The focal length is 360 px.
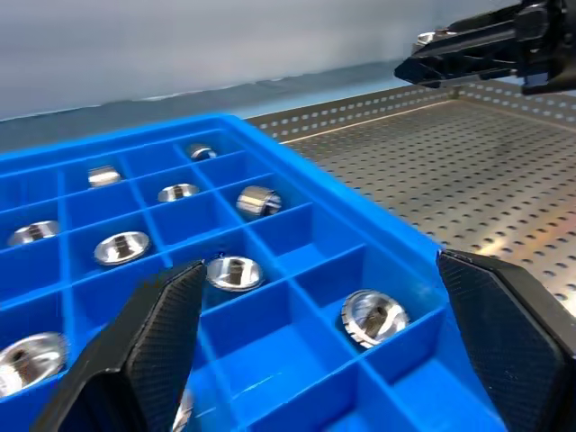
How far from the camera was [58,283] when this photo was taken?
0.222 metres

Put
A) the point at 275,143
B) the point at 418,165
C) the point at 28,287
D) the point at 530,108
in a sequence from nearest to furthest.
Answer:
the point at 28,287, the point at 275,143, the point at 418,165, the point at 530,108

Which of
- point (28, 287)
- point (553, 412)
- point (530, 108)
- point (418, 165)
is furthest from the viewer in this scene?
point (530, 108)

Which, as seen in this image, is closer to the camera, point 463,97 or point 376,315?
point 376,315

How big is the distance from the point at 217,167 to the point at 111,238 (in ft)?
0.379

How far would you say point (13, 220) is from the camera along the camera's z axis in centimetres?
24.3

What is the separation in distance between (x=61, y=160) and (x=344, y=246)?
248 millimetres

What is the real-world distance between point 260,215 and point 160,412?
0.634ft

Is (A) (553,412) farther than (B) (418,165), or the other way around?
(B) (418,165)

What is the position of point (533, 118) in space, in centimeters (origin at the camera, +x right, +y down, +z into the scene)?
(37.2, -15.1, 53.5)

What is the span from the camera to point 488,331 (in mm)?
78

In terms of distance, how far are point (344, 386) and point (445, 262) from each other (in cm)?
7.7

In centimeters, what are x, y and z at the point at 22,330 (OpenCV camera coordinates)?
(-13.6, 5.8, 17.8)

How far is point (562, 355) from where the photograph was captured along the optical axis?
59 mm

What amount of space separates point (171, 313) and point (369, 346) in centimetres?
11.7

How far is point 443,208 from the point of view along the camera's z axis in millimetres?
331

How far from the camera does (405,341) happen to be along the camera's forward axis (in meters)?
0.156

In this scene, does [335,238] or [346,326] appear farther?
[335,238]

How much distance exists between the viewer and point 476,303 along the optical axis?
0.271 ft

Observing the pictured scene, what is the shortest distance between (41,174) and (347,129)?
0.392 m

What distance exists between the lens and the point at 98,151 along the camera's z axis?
0.311m

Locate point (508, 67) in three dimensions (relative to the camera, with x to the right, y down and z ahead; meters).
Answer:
(0.121, -0.083, 0.193)

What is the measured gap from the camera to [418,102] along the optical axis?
0.603 meters
